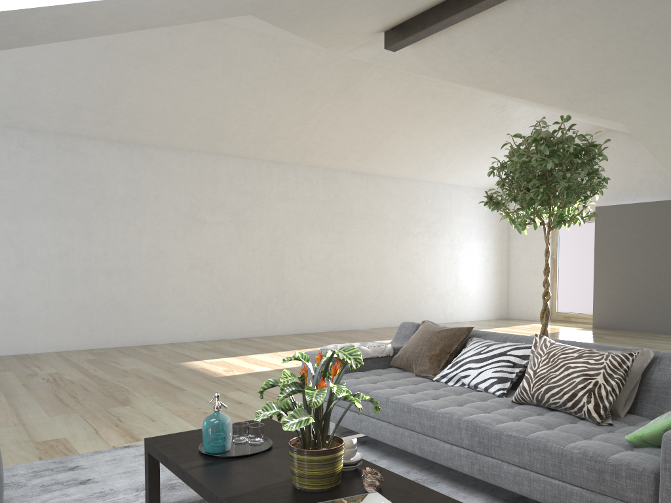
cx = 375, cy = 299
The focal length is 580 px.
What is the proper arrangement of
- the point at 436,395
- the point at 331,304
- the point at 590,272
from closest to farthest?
the point at 436,395
the point at 331,304
the point at 590,272

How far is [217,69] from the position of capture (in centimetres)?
686

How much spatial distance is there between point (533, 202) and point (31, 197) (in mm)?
6430

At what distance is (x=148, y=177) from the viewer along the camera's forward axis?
8049 mm

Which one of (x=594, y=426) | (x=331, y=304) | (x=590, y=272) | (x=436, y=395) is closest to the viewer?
(x=594, y=426)

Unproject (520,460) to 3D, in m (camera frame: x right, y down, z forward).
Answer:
(0.59, 0.66, 2.37)

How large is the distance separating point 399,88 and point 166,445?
265 inches

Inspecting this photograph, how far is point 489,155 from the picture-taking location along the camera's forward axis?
10729 mm

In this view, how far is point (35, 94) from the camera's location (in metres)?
6.60

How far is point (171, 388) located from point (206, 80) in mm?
3901

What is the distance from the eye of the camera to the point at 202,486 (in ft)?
6.57

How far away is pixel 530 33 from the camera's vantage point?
18.9 ft

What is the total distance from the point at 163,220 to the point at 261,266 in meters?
1.65

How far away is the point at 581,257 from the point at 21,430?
1022cm

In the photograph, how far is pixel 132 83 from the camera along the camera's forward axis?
22.2 feet

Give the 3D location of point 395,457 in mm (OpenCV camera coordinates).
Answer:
(111, 892, 3287)

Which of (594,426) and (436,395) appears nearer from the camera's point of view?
(594,426)

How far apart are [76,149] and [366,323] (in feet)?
17.4

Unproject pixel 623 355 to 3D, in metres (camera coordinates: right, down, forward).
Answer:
(1.10, 0.25, 2.58)

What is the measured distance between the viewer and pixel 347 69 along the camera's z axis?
292 inches

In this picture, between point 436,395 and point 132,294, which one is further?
point 132,294

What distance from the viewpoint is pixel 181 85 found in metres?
7.00

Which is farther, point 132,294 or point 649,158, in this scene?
point 649,158
